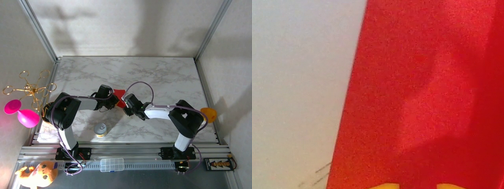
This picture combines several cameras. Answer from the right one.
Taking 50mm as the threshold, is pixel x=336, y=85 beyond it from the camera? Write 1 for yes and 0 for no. 1
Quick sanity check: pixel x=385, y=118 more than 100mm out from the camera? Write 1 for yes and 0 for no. 0
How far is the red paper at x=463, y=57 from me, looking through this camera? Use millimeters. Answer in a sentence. Relative to the camera, the red paper at x=463, y=57 sits at a depth of 83mm.
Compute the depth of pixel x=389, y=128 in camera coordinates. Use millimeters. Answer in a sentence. The distance between the lens and pixel x=389, y=128 is 77mm.
